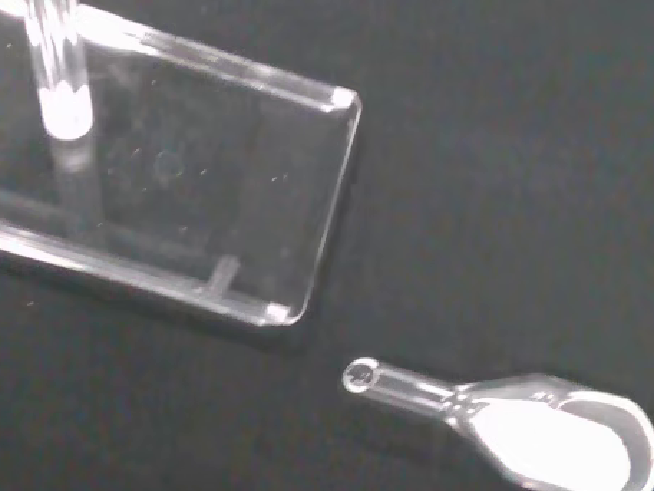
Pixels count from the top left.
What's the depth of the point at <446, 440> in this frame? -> 29.9 centimetres
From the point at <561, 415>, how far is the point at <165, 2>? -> 21.4 centimetres
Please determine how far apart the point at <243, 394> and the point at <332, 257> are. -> 5.9 centimetres
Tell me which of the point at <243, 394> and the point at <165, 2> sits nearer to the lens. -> The point at <243, 394>
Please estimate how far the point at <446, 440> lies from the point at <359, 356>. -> 4.0 centimetres
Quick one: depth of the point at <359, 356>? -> 30.4 centimetres
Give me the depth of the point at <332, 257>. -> 31.5 centimetres
